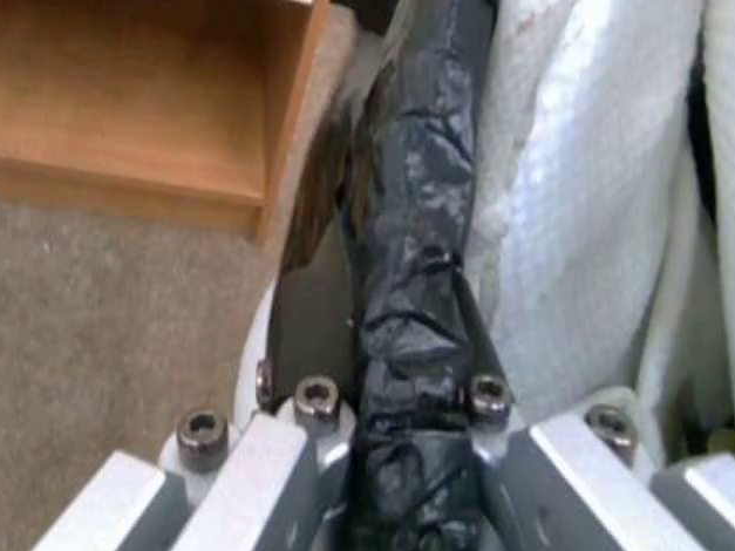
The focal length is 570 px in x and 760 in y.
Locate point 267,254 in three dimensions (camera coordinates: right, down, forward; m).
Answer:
(-0.126, -0.019, 0.701)

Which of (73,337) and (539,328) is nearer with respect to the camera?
(539,328)

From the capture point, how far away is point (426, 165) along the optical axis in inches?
4.19

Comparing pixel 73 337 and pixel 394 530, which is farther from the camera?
pixel 73 337

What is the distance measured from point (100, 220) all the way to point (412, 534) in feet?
2.07

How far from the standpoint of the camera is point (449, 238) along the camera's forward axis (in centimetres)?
10.5

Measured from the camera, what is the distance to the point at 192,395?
596 mm

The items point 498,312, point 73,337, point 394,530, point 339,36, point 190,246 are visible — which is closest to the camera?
point 394,530

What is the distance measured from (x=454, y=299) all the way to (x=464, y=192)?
0.050ft

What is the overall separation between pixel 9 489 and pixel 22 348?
0.11 metres

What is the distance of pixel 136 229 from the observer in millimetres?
647

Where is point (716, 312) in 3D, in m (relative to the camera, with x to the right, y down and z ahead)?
(0.084, 0.007, 0.148)

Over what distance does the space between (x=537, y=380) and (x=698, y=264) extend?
4.5 cm

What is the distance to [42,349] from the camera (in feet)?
1.82

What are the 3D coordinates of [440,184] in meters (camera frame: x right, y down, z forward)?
(0.013, -0.012, 0.106)

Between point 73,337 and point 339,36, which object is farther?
point 339,36

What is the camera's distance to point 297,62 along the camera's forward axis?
0.54 meters

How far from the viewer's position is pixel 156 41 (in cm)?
68.0

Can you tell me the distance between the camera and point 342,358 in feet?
0.34

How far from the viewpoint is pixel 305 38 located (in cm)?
51.0

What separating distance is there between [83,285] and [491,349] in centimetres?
59.5

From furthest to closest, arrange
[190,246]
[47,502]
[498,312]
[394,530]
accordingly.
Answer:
[190,246]
[47,502]
[498,312]
[394,530]

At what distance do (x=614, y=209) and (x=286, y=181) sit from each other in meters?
0.64
